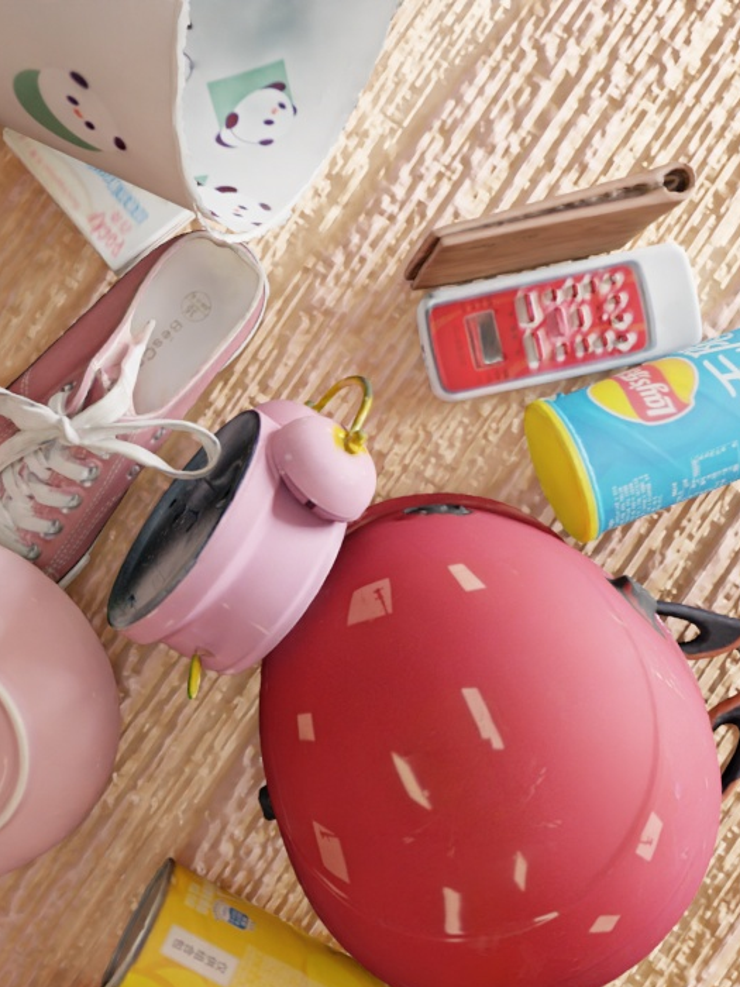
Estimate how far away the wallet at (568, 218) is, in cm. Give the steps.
Edge pixels: (404, 273), (688, 194)
True size ≈ 13.4 cm
Apparent size = sqrt((688 - 404)^2 + (273 - 194)^2) = 295 px
Focal length ≈ 1290 px
Distance = focal length * true size / apparent size = 1290 * 13.4 / 295 = 58.6 cm
